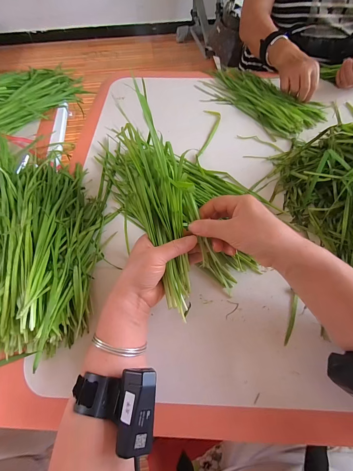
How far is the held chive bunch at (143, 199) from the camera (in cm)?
31.5
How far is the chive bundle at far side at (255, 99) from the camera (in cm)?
58.6
